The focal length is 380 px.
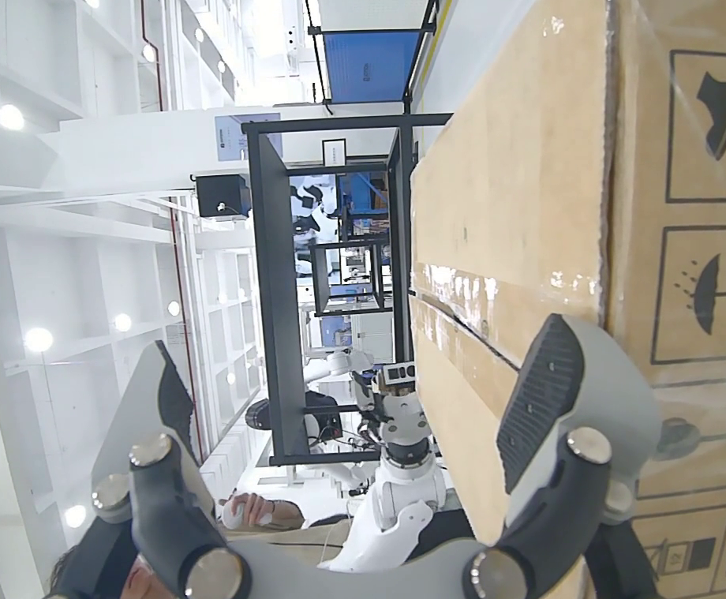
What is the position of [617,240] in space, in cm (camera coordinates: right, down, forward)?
(6.4, -1.4, 9.2)

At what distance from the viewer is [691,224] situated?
0.09m

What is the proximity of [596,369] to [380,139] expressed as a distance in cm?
374.8

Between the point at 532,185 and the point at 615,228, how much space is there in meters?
0.04

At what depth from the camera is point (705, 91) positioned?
82 mm

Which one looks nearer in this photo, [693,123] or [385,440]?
[693,123]

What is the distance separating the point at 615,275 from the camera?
0.09 meters

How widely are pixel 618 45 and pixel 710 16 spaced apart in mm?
23

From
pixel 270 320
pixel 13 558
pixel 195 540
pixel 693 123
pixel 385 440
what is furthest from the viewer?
pixel 13 558

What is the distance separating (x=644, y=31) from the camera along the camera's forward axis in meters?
0.08

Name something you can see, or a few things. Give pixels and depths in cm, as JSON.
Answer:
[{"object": "box", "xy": [709, 267], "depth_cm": 8.9}]

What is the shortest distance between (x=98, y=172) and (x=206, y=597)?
3.64 meters

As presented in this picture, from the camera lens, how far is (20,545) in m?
2.38

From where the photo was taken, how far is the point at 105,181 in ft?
9.53

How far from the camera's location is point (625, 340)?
94 millimetres

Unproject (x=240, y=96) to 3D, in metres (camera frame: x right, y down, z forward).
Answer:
(-1.685, -2.691, 5.109)

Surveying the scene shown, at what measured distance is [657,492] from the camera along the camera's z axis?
10.2cm

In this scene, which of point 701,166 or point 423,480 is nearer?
point 701,166
